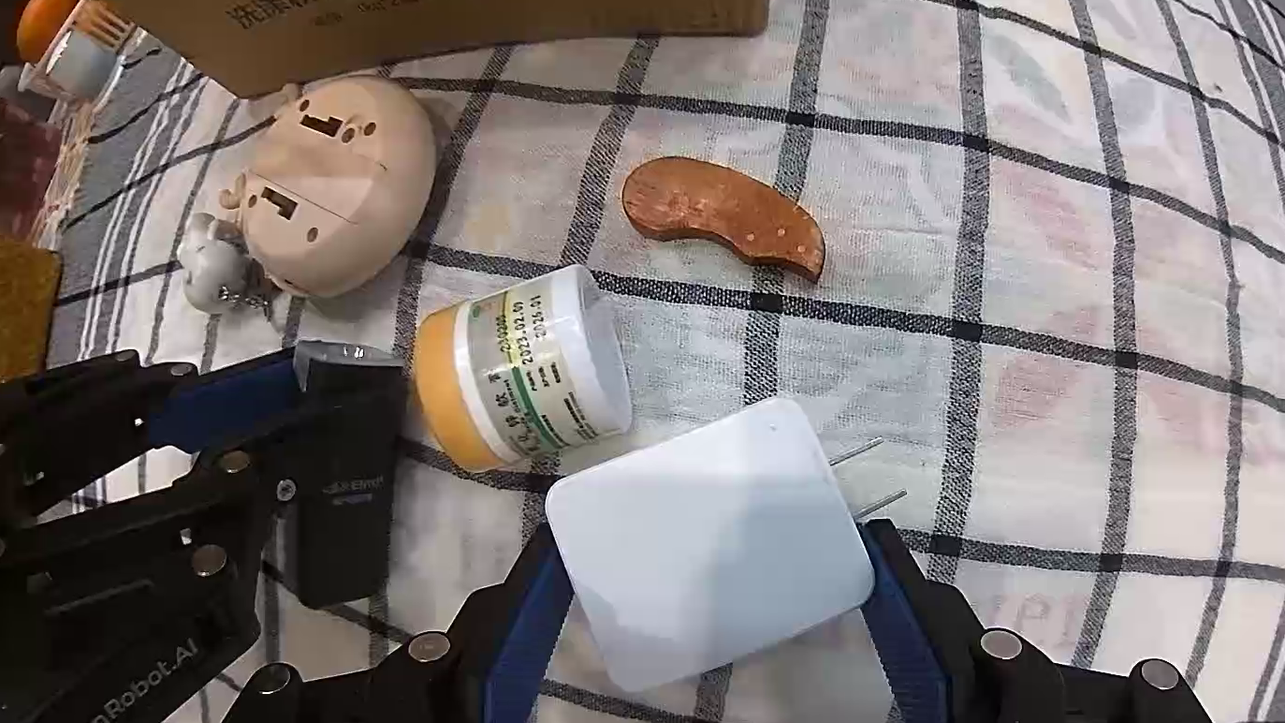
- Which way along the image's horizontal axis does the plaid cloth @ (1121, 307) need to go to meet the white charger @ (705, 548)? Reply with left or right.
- Left
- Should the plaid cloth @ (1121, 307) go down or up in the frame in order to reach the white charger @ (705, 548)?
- Down
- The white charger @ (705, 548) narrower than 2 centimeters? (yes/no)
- No
